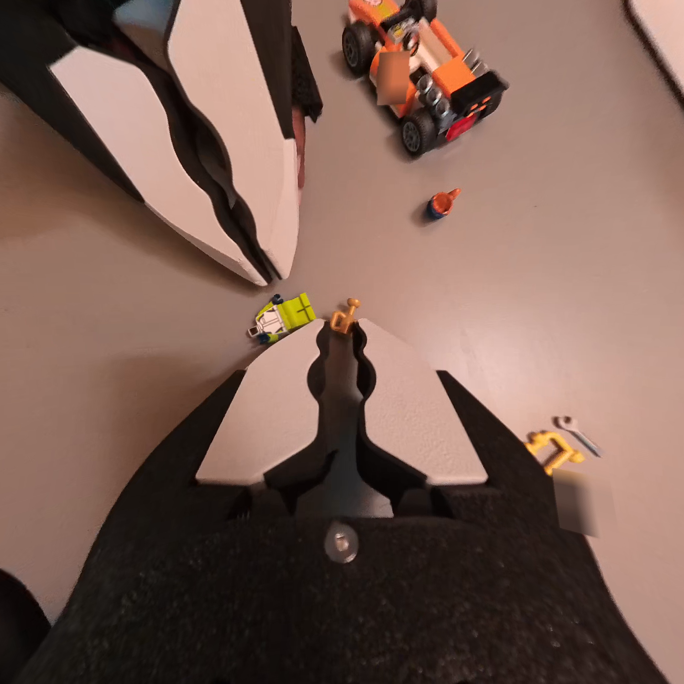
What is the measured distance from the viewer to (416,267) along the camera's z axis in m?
0.163

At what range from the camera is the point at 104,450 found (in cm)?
14.7

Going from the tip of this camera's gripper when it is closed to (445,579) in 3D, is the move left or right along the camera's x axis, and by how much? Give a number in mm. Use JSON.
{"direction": "right", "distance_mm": 16}

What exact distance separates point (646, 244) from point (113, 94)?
263 mm

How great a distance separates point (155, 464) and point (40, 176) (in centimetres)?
20.4

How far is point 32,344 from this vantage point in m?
0.153

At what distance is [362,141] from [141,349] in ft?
0.569

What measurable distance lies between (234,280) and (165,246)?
0.145 ft

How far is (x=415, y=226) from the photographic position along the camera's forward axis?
0.166m

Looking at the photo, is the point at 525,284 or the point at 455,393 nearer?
the point at 455,393

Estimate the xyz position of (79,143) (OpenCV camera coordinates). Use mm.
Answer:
(-91, -69, 100)

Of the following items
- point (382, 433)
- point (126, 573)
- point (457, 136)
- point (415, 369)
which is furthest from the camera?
point (457, 136)

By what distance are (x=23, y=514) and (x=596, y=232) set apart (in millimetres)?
342

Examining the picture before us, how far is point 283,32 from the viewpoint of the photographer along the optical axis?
86 mm

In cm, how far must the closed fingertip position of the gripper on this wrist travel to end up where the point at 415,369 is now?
5.7

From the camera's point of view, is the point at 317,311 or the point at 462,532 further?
the point at 317,311

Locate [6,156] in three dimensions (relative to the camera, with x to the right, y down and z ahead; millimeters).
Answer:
(-193, -107, 166)

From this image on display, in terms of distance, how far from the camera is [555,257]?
0.542ft

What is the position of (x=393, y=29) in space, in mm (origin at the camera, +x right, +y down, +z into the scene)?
(29, -173, 159)

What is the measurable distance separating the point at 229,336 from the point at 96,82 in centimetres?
10.4

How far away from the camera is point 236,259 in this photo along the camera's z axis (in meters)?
0.124

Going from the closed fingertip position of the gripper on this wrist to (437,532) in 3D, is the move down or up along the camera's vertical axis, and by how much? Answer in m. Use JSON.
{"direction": "down", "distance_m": 0.042}

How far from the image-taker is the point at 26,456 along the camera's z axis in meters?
0.146

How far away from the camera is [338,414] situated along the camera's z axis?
152 millimetres

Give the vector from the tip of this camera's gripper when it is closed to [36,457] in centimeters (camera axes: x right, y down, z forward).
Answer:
(-15.5, 6.7, 0.2)

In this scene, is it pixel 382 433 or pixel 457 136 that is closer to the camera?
pixel 382 433

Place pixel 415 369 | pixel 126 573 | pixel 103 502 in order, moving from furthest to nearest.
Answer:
pixel 103 502, pixel 415 369, pixel 126 573
